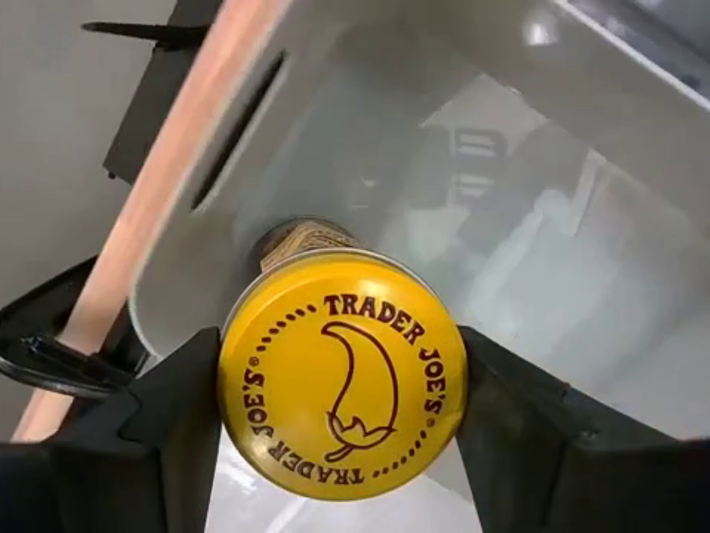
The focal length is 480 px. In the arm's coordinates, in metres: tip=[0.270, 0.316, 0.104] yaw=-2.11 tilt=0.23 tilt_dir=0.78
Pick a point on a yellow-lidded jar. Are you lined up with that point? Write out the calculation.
Yellow-lidded jar: pixel (343, 388)
Where the gripper would land: (332, 354)
Error right in the picture ≈ 0.005 m
Error up in the picture ≈ 0.007 m (as if seen from straight overhead; perspective puts the point's pixel below the landing spot)
Picture right, in the arm's axes = (cos(yaw), sin(yaw)) = (cos(-2.11), sin(-2.11)) = (-0.513, -0.858)
Picture up, in the arm's axes = (-sin(yaw), cos(yaw)) = (0.858, -0.513)
Move = error right · picture right + error up · picture up = 0.005 · (-0.513, -0.858) + 0.007 · (0.858, -0.513) = (0.003, -0.008) m
Goal = tip + move = (0.270, 0.316) + (0.003, -0.008) = (0.273, 0.308) m
Length of the move = √(0.003² + (-0.008)²) = 0.009 m
Lined up (within 0.02 m)? 0.009 < 0.02, so yes
